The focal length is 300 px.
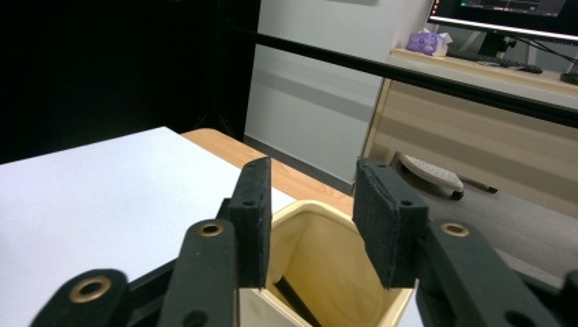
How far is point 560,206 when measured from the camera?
107.1cm

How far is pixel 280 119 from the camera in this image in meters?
1.660

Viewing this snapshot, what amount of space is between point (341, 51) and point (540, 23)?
0.842 metres

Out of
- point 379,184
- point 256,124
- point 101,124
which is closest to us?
point 379,184

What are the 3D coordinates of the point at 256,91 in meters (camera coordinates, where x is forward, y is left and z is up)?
(1.695, 0.180, 0.408)

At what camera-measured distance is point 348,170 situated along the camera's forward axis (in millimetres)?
1514

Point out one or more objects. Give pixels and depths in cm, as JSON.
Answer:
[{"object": "cup", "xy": [319, 265], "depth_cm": 20.6}]

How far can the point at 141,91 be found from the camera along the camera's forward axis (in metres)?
1.180

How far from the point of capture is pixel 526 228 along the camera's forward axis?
154.0 cm

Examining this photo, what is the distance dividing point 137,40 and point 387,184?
124.5 cm

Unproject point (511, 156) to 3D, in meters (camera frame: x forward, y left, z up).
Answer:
(1.104, -0.839, 0.027)

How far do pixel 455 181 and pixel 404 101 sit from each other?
0.694m

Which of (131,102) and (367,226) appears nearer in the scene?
(367,226)

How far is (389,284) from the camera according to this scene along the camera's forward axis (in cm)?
7.9

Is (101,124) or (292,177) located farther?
(101,124)

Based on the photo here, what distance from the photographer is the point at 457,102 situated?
3.759 ft

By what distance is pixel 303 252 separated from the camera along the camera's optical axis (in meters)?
0.209

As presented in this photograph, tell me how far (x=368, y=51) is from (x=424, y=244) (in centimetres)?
129.8
